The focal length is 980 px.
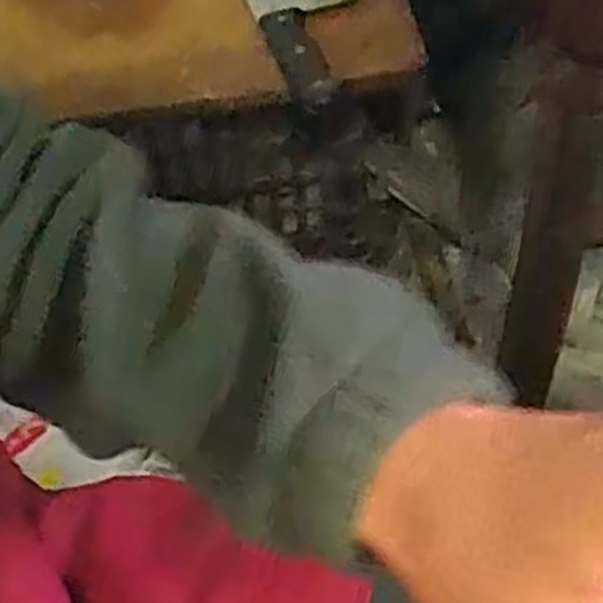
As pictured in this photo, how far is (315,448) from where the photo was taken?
27.8cm

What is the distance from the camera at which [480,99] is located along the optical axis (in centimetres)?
97.1

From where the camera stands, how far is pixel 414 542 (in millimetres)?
263

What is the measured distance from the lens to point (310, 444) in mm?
279

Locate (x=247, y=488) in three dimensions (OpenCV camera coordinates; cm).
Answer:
(-1.6, 5.6, 29.7)

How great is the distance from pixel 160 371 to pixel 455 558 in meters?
0.113

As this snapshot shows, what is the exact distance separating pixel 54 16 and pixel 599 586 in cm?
65.5

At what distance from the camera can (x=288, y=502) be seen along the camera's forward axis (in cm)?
29.0

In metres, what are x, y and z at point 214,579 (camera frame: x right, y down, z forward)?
(-0.038, 0.122, 0.440)

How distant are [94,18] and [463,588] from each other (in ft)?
2.019

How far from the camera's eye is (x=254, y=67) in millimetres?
659

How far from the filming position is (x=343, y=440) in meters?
0.277

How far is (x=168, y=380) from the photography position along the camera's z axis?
31.1cm

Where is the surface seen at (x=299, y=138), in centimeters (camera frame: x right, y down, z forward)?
(-0.2, -12.4, 73.3)

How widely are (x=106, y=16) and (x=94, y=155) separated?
0.405 metres

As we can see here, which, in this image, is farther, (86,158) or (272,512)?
(86,158)

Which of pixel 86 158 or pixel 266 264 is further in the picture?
pixel 86 158

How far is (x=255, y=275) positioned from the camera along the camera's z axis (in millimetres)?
311

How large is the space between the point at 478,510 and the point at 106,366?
0.135 m

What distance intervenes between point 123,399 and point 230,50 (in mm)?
419
